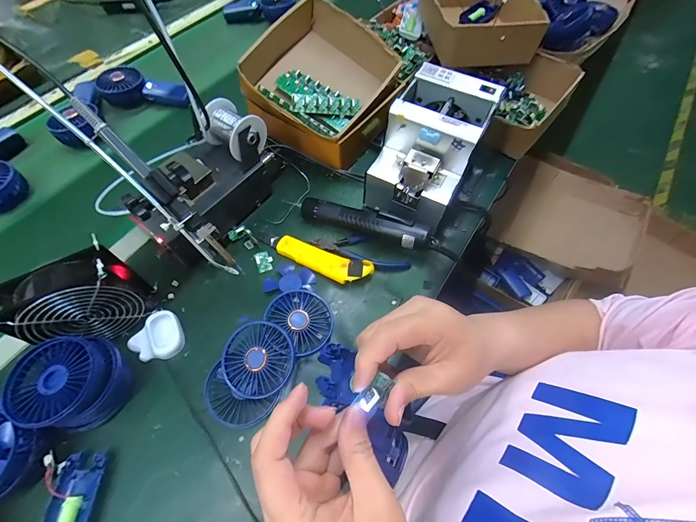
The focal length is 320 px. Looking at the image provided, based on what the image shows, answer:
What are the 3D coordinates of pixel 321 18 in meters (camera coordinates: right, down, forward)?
(-0.047, -0.426, 0.568)

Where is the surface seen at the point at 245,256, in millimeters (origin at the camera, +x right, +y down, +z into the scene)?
(-154, -6, 482)

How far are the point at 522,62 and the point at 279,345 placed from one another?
67.1 centimetres

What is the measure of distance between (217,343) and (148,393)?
9.4cm

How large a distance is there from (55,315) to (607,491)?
499 millimetres

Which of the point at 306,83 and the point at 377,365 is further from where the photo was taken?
the point at 306,83

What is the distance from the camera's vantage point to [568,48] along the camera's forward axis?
676 mm

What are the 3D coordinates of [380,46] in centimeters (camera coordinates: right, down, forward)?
(5.4, -36.0, 54.4)

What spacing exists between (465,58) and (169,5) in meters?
0.808

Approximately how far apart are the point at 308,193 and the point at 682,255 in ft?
3.326

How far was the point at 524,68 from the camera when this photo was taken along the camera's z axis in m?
0.632

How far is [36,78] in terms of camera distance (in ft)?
2.344

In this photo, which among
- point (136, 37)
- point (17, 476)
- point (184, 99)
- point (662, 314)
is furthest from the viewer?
point (136, 37)

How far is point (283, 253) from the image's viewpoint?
0.471 metres

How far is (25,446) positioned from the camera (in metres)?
0.334

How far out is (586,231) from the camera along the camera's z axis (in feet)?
3.032

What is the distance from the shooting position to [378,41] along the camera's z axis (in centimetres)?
54.0

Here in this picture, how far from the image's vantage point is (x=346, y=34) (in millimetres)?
564

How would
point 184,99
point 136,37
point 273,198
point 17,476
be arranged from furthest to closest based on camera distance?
1. point 136,37
2. point 184,99
3. point 273,198
4. point 17,476

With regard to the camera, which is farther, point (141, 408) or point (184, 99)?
point (184, 99)

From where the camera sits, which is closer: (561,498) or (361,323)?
(561,498)

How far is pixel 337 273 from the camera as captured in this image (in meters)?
0.446

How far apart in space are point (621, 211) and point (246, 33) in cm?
109.6
